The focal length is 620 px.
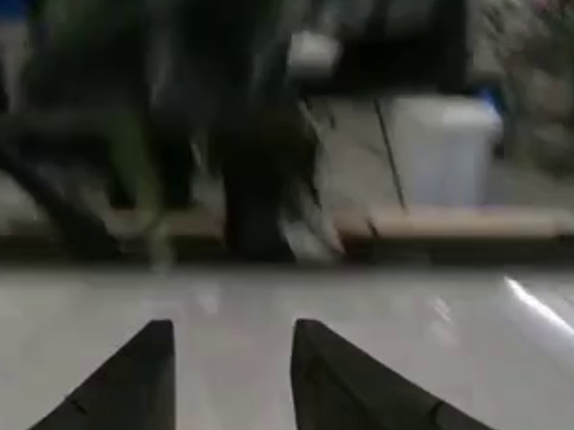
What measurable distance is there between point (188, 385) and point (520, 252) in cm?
39.3

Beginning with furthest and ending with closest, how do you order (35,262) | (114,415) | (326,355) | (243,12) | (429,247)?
(429,247)
(35,262)
(243,12)
(326,355)
(114,415)

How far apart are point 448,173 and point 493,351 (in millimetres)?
2702

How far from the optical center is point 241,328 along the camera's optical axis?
1.567 feet

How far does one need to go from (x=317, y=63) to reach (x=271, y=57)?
0.016 metres

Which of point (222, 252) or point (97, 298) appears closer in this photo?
point (97, 298)

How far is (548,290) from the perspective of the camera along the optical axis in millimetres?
599

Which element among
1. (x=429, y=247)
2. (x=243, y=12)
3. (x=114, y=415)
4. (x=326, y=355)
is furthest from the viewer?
(x=429, y=247)

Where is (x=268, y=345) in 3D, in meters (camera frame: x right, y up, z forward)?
(-0.015, -0.098, 0.457)

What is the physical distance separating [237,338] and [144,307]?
0.085 metres

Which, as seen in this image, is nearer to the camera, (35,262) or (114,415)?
(114,415)

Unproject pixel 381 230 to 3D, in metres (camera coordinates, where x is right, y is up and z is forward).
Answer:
(0.091, -0.016, 0.639)

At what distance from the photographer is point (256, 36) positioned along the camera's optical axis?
190mm

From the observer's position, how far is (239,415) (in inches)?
14.74

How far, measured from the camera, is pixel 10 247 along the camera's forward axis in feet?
1.779

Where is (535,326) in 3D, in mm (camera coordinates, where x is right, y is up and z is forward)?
(195, -91, 527)

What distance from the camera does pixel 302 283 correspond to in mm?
569

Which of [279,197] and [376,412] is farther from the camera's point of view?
[279,197]

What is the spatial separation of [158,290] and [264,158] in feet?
0.491

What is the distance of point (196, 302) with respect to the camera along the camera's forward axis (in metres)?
0.511

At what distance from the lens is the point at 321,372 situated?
8.7 centimetres

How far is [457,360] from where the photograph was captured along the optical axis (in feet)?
1.528

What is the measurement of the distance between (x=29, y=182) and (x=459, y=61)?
423 mm
